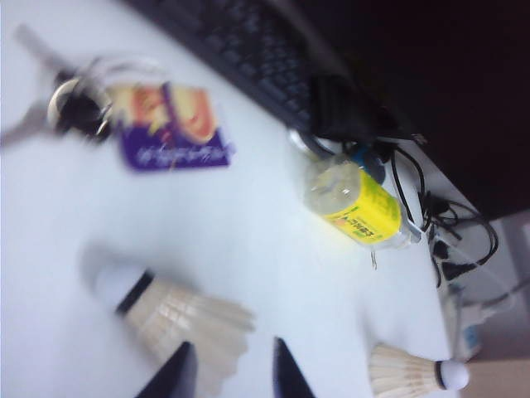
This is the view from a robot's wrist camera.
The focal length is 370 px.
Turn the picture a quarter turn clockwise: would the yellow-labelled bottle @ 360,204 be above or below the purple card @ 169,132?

below

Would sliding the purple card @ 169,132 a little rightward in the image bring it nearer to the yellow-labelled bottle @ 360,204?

yes

